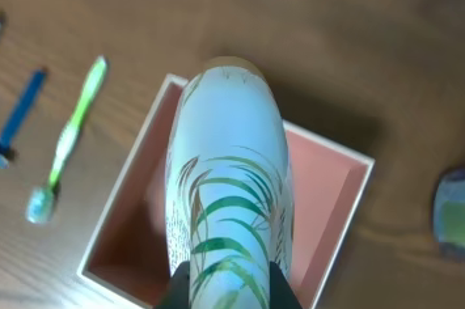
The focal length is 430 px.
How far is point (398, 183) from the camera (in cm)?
43.3
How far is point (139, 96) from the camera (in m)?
0.468
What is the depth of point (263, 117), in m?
0.120
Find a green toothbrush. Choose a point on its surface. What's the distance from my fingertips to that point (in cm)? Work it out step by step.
Where the fingertips would meet: pixel (224, 296), depth ≈ 9.5 cm
Green toothbrush: pixel (41, 202), depth ≈ 44.7 cm
Ahead = object depth - fingertip depth = 44.7 - 9.5 = 35.2 cm
Right of the fingertips ≈ -19.4 cm
Down from the fingertips ≈ 3.0 cm
Straight-line distance = √(ahead² + right² + down²) = √(35.2² + (-19.4)² + 3.0²) = 40.3 cm
